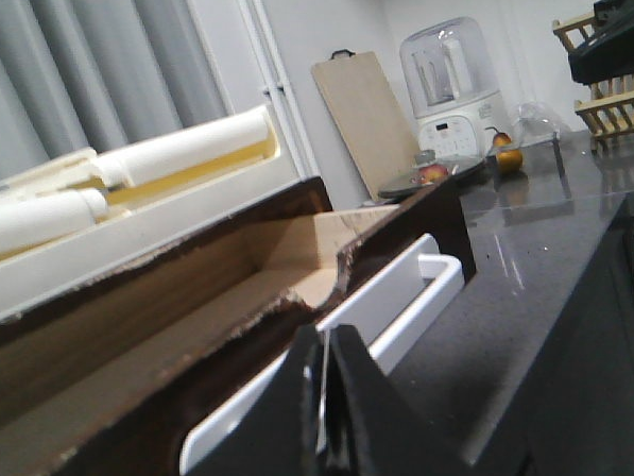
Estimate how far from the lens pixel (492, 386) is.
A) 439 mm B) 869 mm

A

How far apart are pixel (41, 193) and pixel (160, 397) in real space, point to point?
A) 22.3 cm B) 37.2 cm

A

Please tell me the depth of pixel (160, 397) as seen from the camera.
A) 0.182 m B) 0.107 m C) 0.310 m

A

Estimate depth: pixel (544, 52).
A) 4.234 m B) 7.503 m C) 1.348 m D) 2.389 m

C

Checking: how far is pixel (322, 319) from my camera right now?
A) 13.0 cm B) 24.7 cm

B

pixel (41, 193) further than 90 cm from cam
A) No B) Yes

A

